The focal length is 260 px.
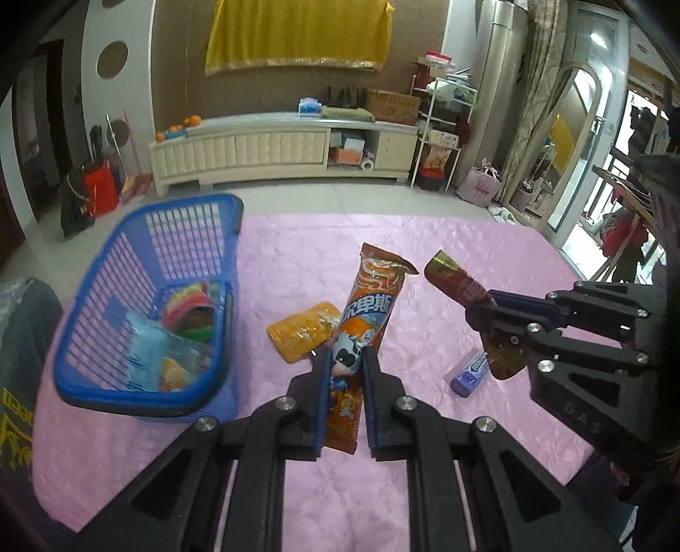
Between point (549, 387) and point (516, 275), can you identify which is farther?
point (516, 275)

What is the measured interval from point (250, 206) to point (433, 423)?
1.436 m

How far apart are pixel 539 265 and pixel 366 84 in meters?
1.668

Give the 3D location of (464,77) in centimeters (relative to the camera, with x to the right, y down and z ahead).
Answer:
(77.9, -133.8, 115.0)

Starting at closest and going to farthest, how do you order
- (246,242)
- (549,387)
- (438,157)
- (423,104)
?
1. (549,387)
2. (246,242)
3. (423,104)
4. (438,157)

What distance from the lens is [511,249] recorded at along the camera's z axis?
512 mm

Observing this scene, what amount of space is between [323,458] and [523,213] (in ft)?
7.820

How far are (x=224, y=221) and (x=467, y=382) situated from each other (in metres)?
0.360

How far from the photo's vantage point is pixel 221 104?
4.294ft

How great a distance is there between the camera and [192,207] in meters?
0.283

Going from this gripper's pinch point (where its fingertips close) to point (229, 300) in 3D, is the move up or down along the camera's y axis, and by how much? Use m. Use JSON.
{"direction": "up", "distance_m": 0.023}

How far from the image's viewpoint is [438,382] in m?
0.280

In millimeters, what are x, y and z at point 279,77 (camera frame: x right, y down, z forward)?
(-425, -1362, 1274)

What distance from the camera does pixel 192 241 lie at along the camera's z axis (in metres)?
0.312

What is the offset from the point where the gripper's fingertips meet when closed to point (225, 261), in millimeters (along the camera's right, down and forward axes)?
(-103, -54, 78)

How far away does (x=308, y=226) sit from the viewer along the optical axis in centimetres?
46.7

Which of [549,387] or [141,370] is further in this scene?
[141,370]

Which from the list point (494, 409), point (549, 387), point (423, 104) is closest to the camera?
point (549, 387)

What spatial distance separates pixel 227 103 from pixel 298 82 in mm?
501

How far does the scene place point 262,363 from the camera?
274 millimetres

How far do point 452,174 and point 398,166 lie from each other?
43.4 centimetres

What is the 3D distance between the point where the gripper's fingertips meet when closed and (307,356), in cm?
17.0

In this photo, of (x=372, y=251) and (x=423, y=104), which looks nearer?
(x=372, y=251)

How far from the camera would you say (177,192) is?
1.351 meters

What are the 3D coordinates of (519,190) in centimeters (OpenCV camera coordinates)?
(145.2, -78.3, 170.1)

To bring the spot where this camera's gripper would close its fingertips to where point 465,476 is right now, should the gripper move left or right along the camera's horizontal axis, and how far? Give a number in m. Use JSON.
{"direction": "right", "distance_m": 0.034}

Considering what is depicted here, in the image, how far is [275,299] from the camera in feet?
1.117
